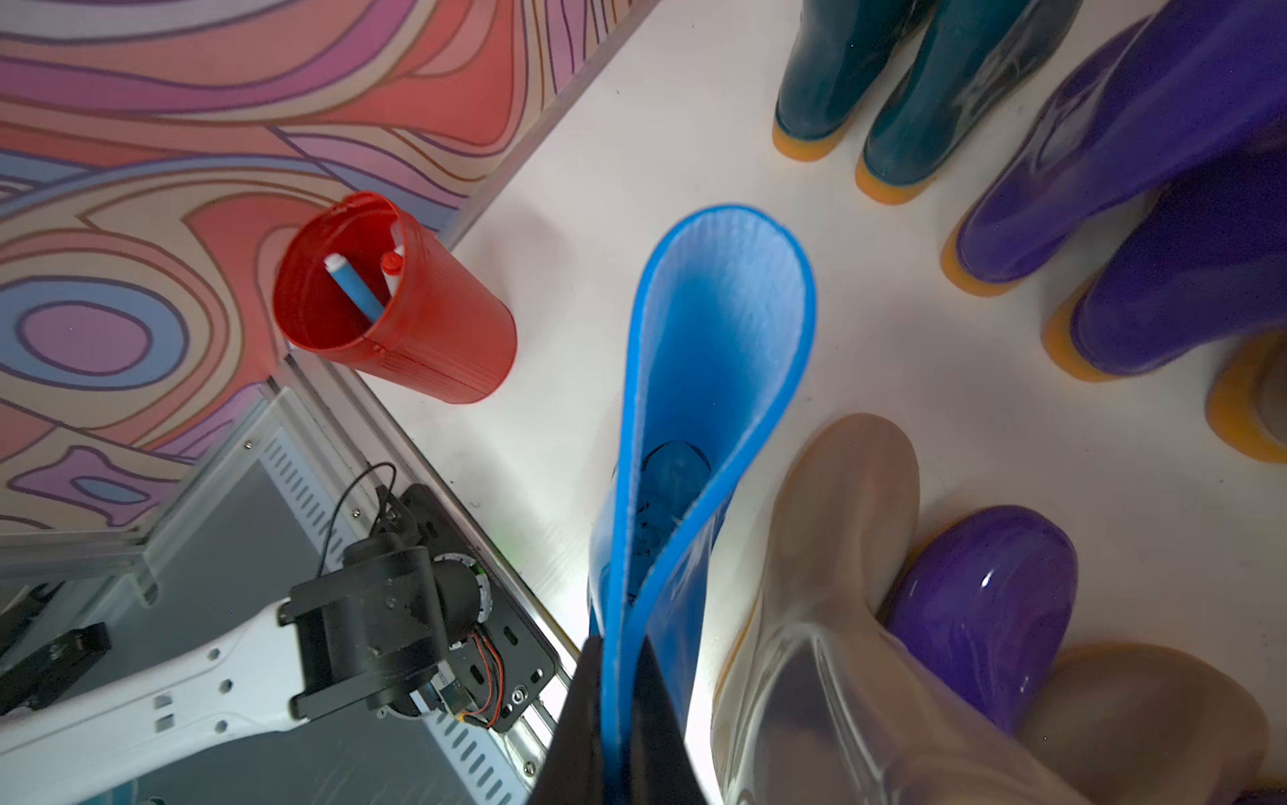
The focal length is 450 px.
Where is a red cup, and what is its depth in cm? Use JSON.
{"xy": [440, 345], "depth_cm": 32.7}
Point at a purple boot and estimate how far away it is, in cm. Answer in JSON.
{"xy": [981, 610], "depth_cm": 25.9}
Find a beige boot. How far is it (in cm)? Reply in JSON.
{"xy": [1141, 725], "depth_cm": 24.4}
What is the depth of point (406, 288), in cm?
28.2
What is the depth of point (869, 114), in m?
0.39
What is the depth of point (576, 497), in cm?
38.5
